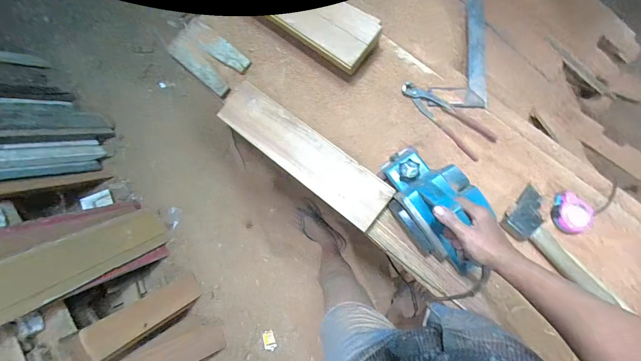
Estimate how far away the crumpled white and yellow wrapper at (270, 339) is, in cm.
127.9
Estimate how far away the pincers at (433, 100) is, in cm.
67.4
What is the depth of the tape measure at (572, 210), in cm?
61.3
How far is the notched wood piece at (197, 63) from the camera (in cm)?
75.3
